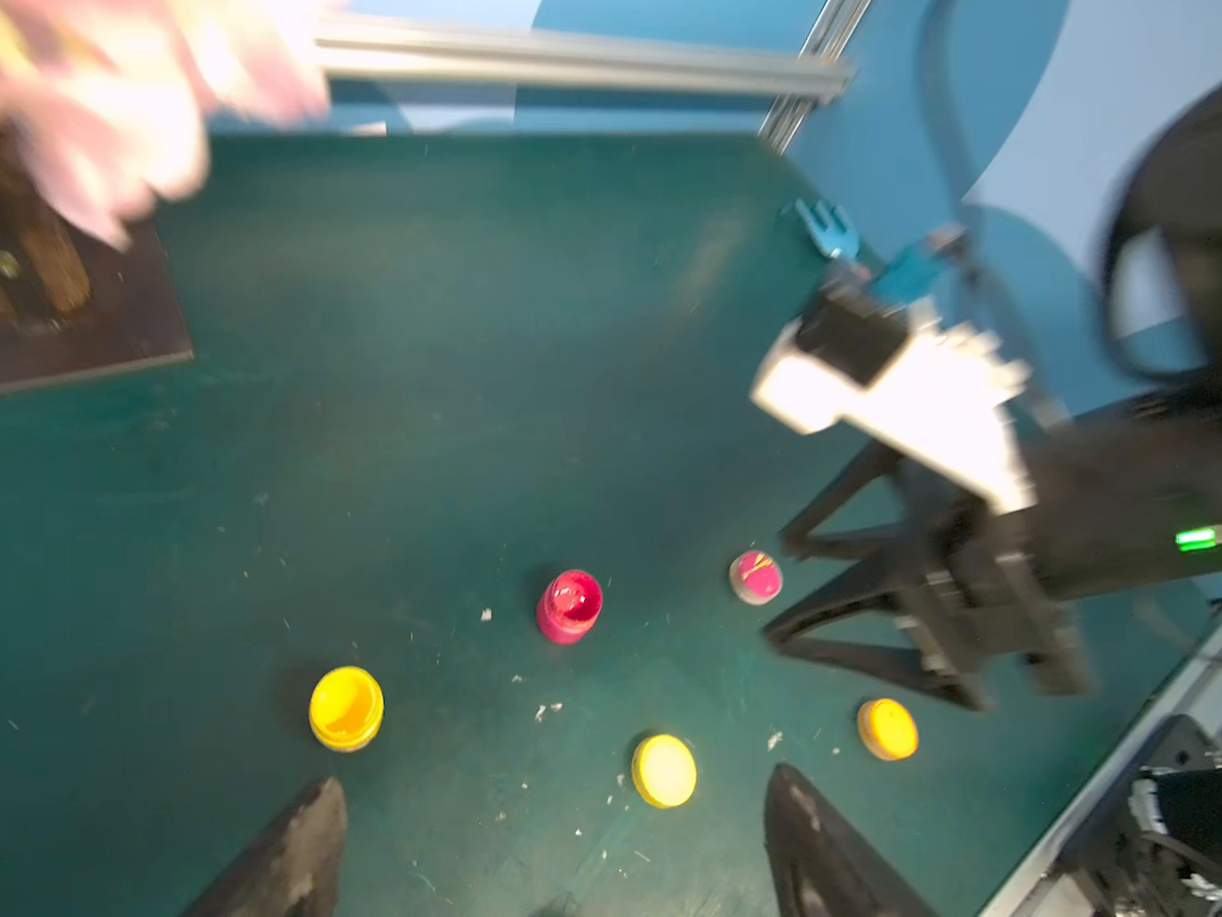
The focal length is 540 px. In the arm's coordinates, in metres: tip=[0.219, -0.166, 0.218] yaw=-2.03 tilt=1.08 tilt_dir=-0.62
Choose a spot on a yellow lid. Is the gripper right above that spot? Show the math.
Yellow lid: pixel (662, 769)
Spot straight below the gripper: (433, 838)
Error right in the picture ~ 0.117 m
Error up in the picture ~ 0.029 m
Picture right, in the arm's axes = (cos(yaw), sin(yaw)) = (cos(-2.03), sin(-2.03)) = (-0.443, -0.896)
Picture up, in the arm's axes = (-sin(yaw), cos(yaw)) = (0.896, -0.443)
Move = error right * picture right + error up * picture up = 0.117 * (-0.443, -0.896) + 0.029 * (0.896, -0.443) = (-0.026, -0.118) m
Target = tip + move = (0.219, -0.166) + (-0.026, -0.118) = (0.193, -0.284) m
Length of the move = sqrt((-0.026)**2 + (-0.118)**2) = 0.121 m
Lined up (within 0.02 m)? 0.121 >= 0.02, so no
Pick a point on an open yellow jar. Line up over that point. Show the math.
Open yellow jar: pixel (344, 709)
Spot straight below the gripper: (433, 838)
Error right in the picture ~ -0.049 m
Error up in the picture ~ 0.047 m
Picture right, in the arm's axes = (cos(yaw), sin(yaw)) = (cos(-2.03), sin(-2.03)) = (-0.443, -0.896)
Picture up, in the arm's axes = (-sin(yaw), cos(yaw)) = (0.896, -0.443)
Move = error right * picture right + error up * picture up = -0.049 * (-0.443, -0.896) + 0.047 * (0.896, -0.443) = (0.064, 0.023) m
Target = tip + move = (0.219, -0.166) + (0.064, 0.023) = (0.283, -0.143) m
Length of the move = sqrt(0.064**2 + 0.023**2) = 0.068 m
Lined up to begin with (within 0.02 m)? 0.068 >= 0.02, so no
